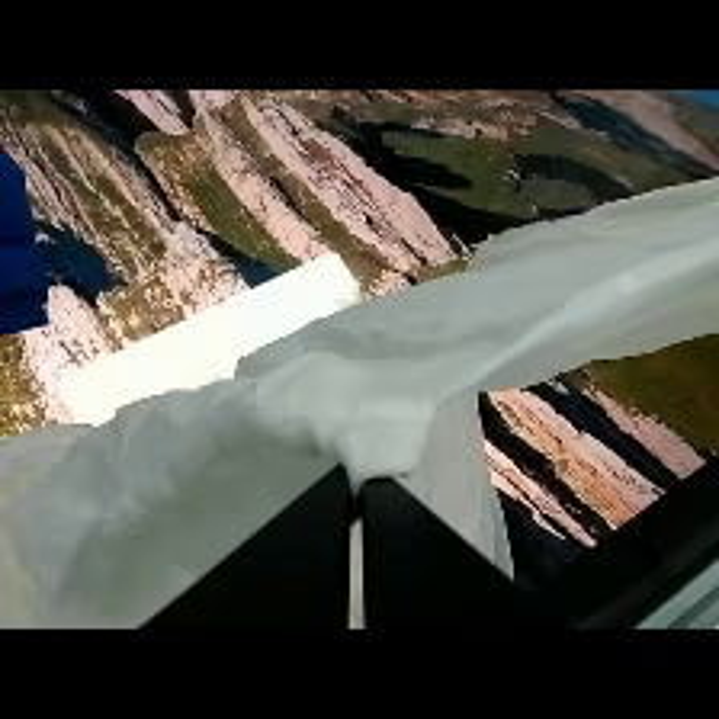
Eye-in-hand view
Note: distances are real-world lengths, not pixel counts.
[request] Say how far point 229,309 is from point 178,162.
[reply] 13.4 cm
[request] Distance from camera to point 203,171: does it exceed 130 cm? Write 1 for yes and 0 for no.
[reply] 0
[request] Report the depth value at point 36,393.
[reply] 53.4 cm
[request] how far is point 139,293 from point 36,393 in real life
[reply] 10.3 cm
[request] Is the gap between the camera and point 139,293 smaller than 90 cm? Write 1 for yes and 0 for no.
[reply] 1
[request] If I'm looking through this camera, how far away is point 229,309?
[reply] 58.3 cm
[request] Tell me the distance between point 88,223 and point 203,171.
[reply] 10.1 cm
